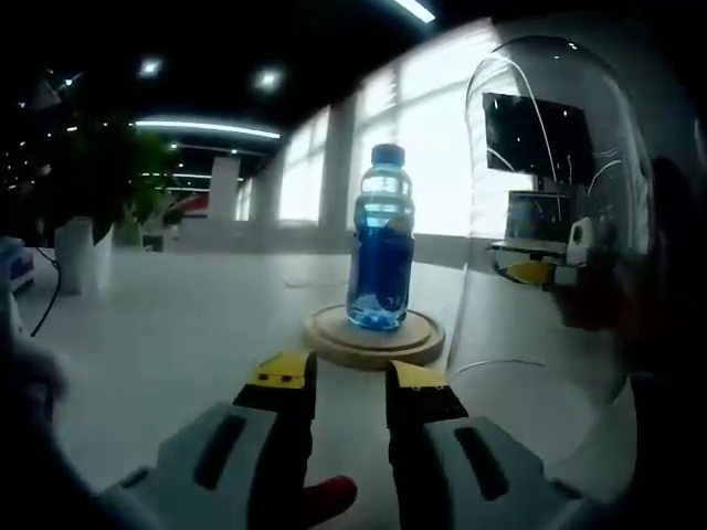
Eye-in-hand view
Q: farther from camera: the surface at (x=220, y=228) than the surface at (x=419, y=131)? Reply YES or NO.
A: NO
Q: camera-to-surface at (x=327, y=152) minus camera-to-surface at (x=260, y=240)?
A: 1.729 meters more distance.
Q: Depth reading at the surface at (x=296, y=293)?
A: I'd say 0.467 meters.
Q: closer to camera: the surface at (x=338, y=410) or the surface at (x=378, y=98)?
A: Should be the surface at (x=338, y=410).
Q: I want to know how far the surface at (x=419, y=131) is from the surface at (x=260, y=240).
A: 1.489 meters
